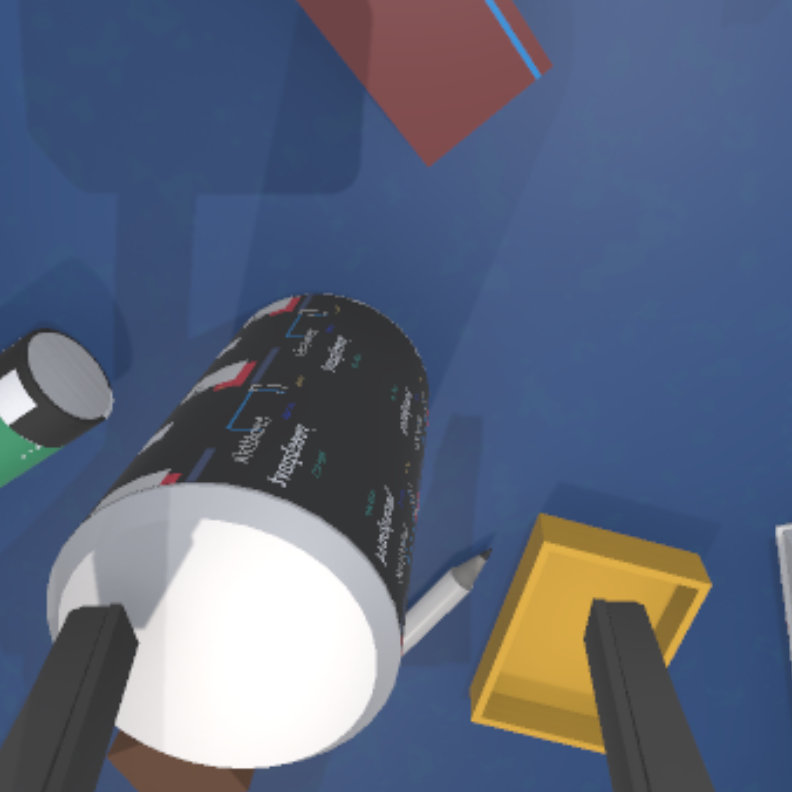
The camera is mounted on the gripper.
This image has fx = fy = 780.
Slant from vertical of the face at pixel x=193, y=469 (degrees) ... 0
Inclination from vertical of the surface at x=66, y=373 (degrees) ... 0
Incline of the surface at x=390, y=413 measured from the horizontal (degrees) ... 90
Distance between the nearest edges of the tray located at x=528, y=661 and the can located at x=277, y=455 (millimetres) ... 50
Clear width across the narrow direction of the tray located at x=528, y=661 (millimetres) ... 51
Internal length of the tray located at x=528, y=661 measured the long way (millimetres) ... 76
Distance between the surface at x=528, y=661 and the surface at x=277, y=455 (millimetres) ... 182
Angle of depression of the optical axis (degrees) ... 66
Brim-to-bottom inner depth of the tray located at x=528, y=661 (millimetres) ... 14
